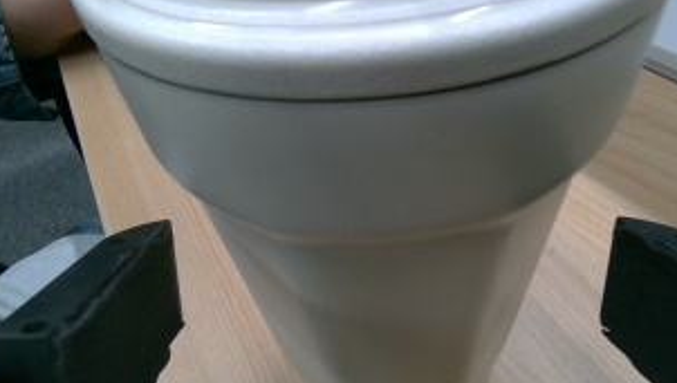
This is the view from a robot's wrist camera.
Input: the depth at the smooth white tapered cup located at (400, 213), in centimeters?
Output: 6.5 centimeters
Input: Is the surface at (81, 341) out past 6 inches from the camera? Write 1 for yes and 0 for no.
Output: 0
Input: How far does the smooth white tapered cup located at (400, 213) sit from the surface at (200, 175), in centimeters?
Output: 2.9 centimeters
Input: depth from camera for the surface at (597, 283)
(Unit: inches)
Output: 7.2 inches
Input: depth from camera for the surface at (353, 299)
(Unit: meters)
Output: 0.093 meters
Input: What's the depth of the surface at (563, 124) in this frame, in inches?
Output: 2.4 inches
